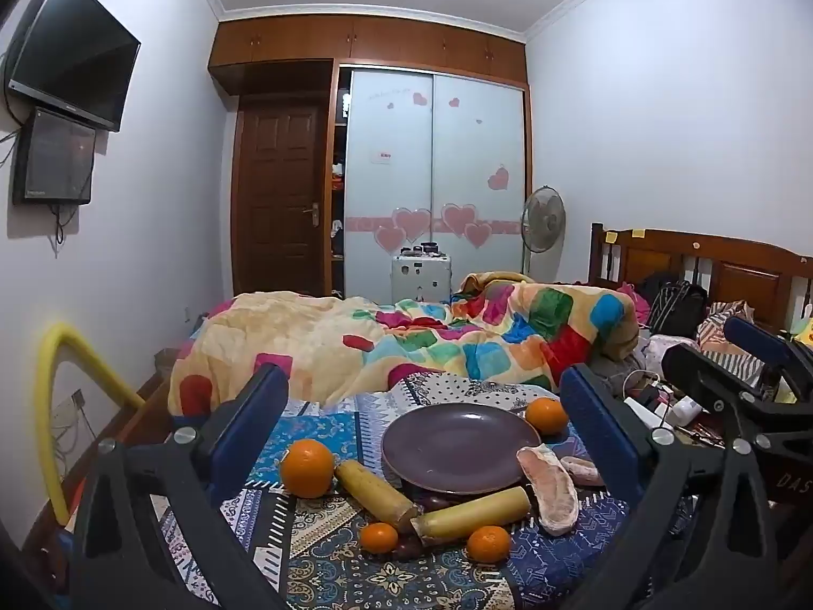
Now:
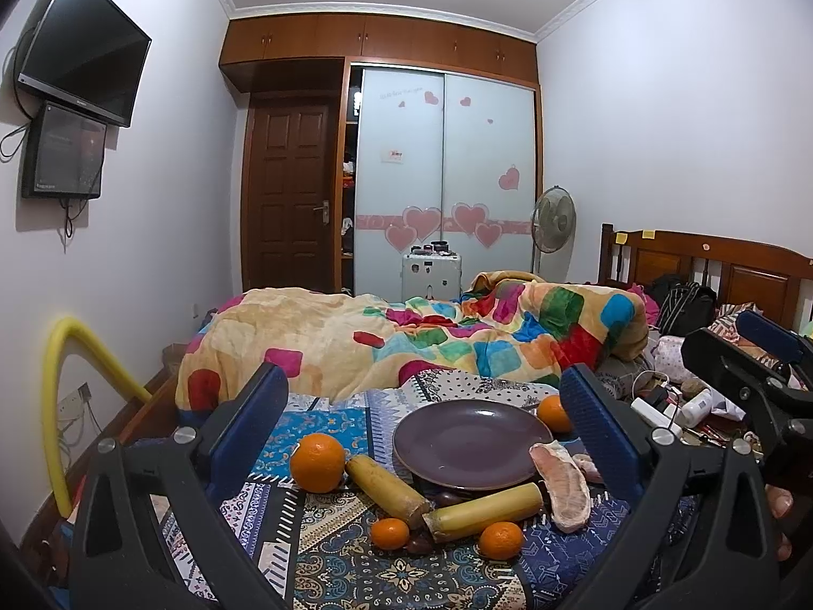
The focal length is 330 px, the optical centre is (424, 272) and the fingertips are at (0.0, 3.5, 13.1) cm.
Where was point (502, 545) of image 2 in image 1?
[489, 549]
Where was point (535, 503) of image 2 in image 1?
[523, 506]
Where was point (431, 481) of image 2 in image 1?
[419, 486]
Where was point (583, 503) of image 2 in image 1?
[571, 506]
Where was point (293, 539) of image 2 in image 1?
[284, 544]
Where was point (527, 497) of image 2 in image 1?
[514, 501]
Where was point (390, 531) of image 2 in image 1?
[379, 535]
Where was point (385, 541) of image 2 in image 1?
[374, 545]
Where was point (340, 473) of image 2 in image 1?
[329, 478]
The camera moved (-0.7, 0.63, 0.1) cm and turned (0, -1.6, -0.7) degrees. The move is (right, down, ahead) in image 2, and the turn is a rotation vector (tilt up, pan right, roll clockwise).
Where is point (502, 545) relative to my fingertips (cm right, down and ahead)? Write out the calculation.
Match in image 1: (489, 549)
Lens distortion: too large to triangulate
Depth by eye ~ 18.7 cm
Right of the camera ~ 6.1 cm
Down from the camera ~ 21.6 cm
From the fingertips = (right, down, depth) - fingertips = (6.1, 21.6, 18.7) - (0.0, 3.5, 13.1) = (6.1, 18.1, 5.6) cm
Would closing now pinch that exact spot? no
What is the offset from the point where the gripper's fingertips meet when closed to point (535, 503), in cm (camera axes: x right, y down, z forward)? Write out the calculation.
Match in image 1: (523, 506)
Lens distortion: too large to triangulate
Depth by eye ~ 23.5 cm
Right of the camera ~ 10.2 cm
Down from the camera ~ 21.3 cm
From the fingertips = (right, down, depth) - fingertips = (10.2, 21.3, 23.5) - (0.0, 3.5, 13.1) = (10.2, 17.8, 10.4) cm
Would closing now pinch that exact spot? no
